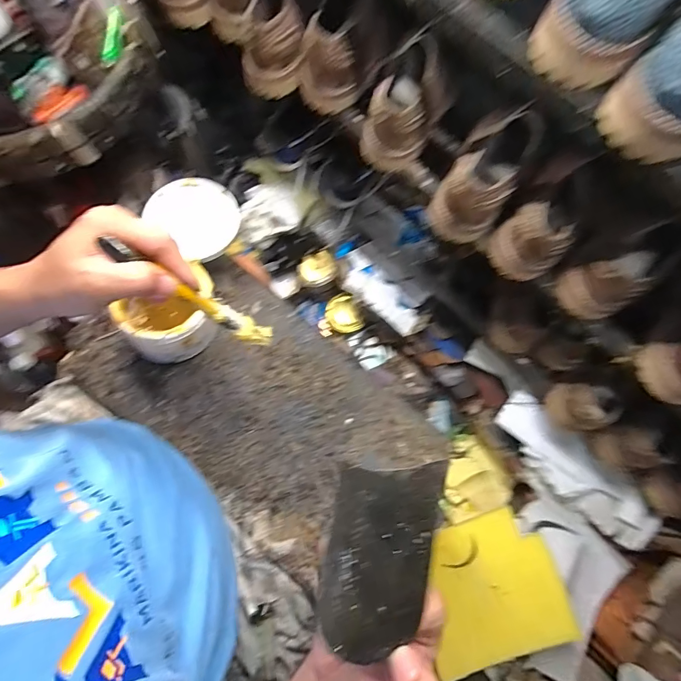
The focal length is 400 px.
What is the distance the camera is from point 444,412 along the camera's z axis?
3.241 ft

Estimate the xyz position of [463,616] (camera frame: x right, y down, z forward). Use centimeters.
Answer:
(22.5, 50.6, 72.8)

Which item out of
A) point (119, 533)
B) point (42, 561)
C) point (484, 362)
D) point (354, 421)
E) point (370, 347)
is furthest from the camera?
point (370, 347)

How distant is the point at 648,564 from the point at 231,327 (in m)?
0.965

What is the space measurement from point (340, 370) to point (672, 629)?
0.692 meters

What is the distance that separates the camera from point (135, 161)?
775mm

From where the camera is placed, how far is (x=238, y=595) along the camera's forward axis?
0.410 m

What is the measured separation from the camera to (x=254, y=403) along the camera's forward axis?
1.624 feet

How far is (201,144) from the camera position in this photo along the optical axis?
0.952 meters

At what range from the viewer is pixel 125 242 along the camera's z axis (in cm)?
29.2

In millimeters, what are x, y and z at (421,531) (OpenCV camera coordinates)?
(55, 130, 271)

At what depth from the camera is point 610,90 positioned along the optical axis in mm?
347

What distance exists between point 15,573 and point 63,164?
574 mm

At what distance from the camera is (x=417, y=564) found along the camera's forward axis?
264 mm

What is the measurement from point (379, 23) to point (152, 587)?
71.3cm

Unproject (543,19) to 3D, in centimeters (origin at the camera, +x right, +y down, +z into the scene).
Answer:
(18.1, -28.7, 35.6)

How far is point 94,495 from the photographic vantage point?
295 mm

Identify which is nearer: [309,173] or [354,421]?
[354,421]

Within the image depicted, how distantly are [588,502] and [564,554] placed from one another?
0.130m

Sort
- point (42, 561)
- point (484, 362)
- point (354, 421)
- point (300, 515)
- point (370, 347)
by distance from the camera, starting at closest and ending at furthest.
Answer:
point (42, 561), point (300, 515), point (354, 421), point (484, 362), point (370, 347)

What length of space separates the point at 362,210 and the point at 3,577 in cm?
87.1

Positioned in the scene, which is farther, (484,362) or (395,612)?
(484,362)

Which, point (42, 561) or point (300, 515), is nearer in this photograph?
point (42, 561)
